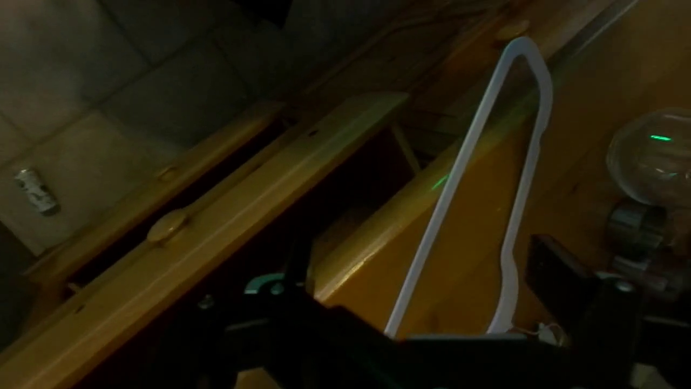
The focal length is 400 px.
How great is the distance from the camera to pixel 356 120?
40.8 cm

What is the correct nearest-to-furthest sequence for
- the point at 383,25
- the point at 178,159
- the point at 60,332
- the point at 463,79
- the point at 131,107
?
the point at 60,332, the point at 463,79, the point at 178,159, the point at 131,107, the point at 383,25

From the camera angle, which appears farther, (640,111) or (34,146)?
(34,146)

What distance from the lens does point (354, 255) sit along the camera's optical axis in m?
0.291

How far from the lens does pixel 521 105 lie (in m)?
0.333

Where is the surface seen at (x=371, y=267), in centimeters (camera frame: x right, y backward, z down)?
(1.7, -29.0, 5.2)

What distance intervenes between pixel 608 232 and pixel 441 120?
8.81 inches

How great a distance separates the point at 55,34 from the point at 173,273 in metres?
0.819

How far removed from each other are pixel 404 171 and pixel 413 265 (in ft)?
0.574

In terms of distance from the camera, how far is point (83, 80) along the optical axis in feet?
2.958

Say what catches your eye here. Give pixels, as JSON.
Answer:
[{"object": "white coat hanger", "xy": [453, 186]}]

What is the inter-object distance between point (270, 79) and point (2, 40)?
1.855 feet

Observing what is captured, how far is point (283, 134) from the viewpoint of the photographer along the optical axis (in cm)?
72.1

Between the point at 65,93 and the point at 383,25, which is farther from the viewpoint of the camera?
the point at 383,25

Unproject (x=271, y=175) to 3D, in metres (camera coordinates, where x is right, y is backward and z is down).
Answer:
(-0.078, -0.402, -0.021)

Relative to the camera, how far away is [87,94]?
2.991ft

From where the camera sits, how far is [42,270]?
857 mm

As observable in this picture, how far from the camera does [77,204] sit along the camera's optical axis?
3.126ft
